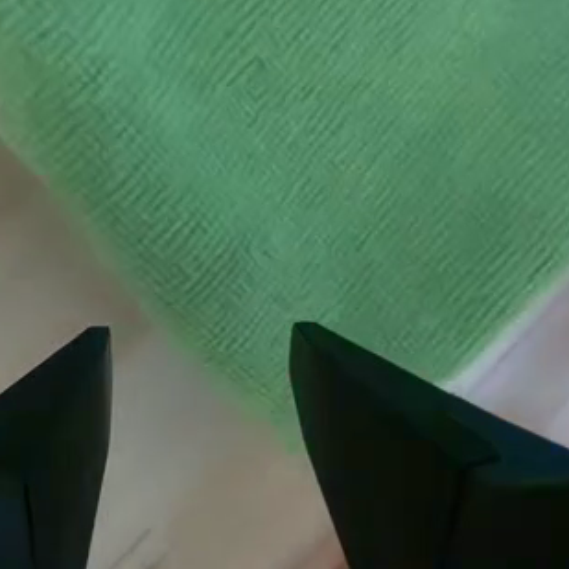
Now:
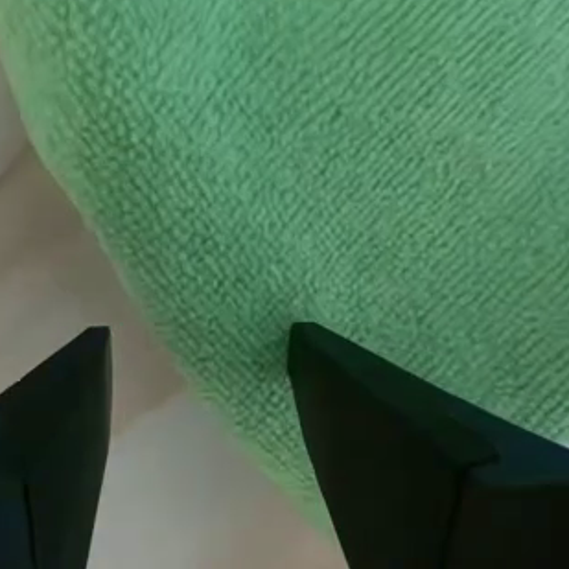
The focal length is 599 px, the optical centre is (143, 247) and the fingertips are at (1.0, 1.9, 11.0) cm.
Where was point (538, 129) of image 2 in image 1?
[443, 66]
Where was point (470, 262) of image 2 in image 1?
[394, 194]
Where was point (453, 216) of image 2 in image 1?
[377, 152]
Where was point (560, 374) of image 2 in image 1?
[473, 285]
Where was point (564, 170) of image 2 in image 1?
[468, 101]
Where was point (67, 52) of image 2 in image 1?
[8, 27]
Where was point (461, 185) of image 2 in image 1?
[380, 116]
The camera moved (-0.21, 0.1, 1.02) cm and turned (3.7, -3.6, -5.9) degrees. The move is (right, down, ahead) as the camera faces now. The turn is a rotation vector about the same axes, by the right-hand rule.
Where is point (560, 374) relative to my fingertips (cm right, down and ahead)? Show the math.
Match in image 1: (473, 285)
Lens distortion: small
Corrected for the turn = (473, 285) rotated by (-3.7, 3.6, 5.9) degrees = (519, 364)
Shift in x = 519 − 560 = -41 px
Pixels from centre = 519 − 143 = 376 px
Depth = (focal length × move right − pixels from centre × move ahead) ÷ shift = (599 × (-0.21) − 376 × 1.02) ÷ (-41) = (-125.79 − 383.52) ÷ (-41) = -509.31 ÷ (-41) = 12.4 cm
Right of the camera ≈ 8.8 cm
Down from the camera ≈ 2.7 cm
Offset = (right, down, depth) − fingertips = (8.8, 2.7, 12.4) − (1.0, 1.9, 11.0) = (7.8, 0.8, 1.4) cm
Between the fingers? no
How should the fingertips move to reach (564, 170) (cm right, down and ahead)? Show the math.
Match in image 1: (468, 101)
Lens distortion: small
Corrected for the turn = (468, 101) rotated by (-3.7, 3.6, 5.9) degrees = (526, 173)
Shift in x = 526 − 564 = -38 px
Pixels from centre = 526 − 143 = 383 px
Depth = (focal length × move right − pixels from centre × move ahead) ÷ shift = (599 × (-0.21) − 383 × 1.02) ÷ (-38) = (-125.79 − 390.66) ÷ (-38) = -516.45 ÷ (-38) = 13.6 cm
Right of the camera ≈ 9.7 cm
Down from the camera ≈ -1.8 cm
Offset = (right, down, depth) − fingertips = (9.7, -1.8, 13.6) − (1.0, 1.9, 11.0) = (8.7, -3.7, 2.6) cm
Between the fingers? no
